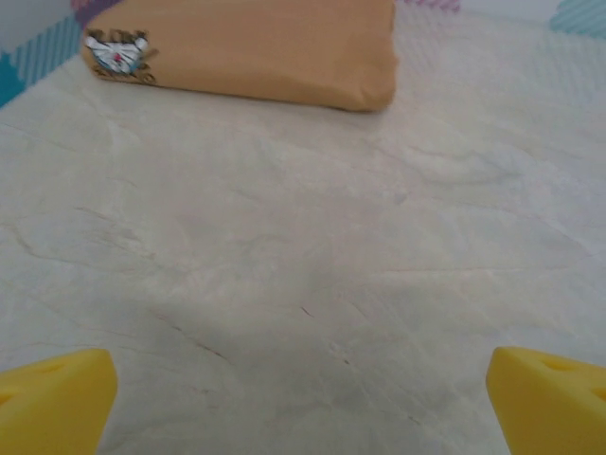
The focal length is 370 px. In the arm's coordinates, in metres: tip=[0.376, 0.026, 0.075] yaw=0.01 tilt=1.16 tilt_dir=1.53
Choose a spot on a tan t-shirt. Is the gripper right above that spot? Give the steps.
Tan t-shirt: at (275, 46)
Where the gripper would land: (285, 425)
Gap right in the image: about -0.012 m
Gap up in the image: about 0.218 m
Image right, in the arm's axes = (cos(yaw), sin(yaw)) = (cos(0.01), sin(0.01)) = (1.000, 0.010)
Image up, in the arm's axes = (-sin(yaw), cos(yaw)) = (-0.010, 1.000)
Move = gap right * image right + gap up * image up = -0.012 * (1.000, 0.010) + 0.218 * (-0.010, 1.000) = (-0.014, 0.218) m
Goal = tip + move = (0.376, 0.026) + (-0.014, 0.218) = (0.362, 0.244) m
Distance to move = sqrt((-0.014)^2 + 0.218^2) = 0.218 m
Lined up (within 0.02 m)? 0.218 >= 0.02, so no
